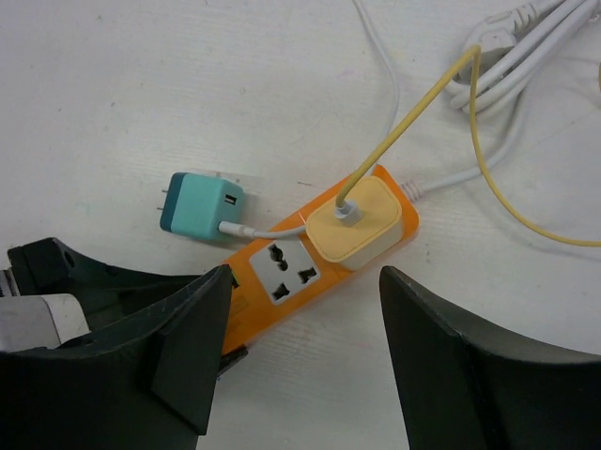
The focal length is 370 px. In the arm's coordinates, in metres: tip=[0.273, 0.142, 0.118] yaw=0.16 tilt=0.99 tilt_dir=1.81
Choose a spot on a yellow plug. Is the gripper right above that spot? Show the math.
Yellow plug: at (347, 246)
Going straight down, the gripper lands at: (319, 274)
Offset right in the image ≈ 0.017 m
Offset up in the image ≈ 0.015 m
Image right, in the arm's axes = (cos(yaw), sin(yaw)) = (cos(0.16), sin(0.16)) = (0.987, 0.159)
Image up, in the arm's axes = (-sin(yaw), cos(yaw)) = (-0.159, 0.987)
Move = offset right × image right + offset up × image up = 0.017 × (0.987, 0.159) + 0.015 × (-0.159, 0.987) = (0.014, 0.018) m
Goal = tip + move = (0.273, 0.142) + (0.014, 0.018) = (0.287, 0.160) m
Distance to move = √(0.014² + 0.018²) = 0.023 m
Lined up (within 0.02 m)? 0.023 ≥ 0.02, so no
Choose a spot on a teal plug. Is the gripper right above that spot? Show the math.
Teal plug: at (201, 201)
Going straight down, the gripper lands at: (319, 274)
Offset right in the image ≈ -0.075 m
Offset up in the image ≈ 0.045 m
Image right, in the arm's axes = (cos(yaw), sin(yaw)) = (cos(0.16), sin(0.16)) = (0.987, 0.159)
Image up, in the arm's axes = (-sin(yaw), cos(yaw)) = (-0.159, 0.987)
Move = offset right × image right + offset up × image up = -0.075 × (0.987, 0.159) + 0.045 × (-0.159, 0.987) = (-0.081, 0.032) m
Goal = tip + move = (0.273, 0.142) + (-0.081, 0.032) = (0.192, 0.174) m
Distance to move = √((-0.081)² + 0.032²) = 0.087 m
Lined up (within 0.02 m)? 0.087 ≥ 0.02, so no
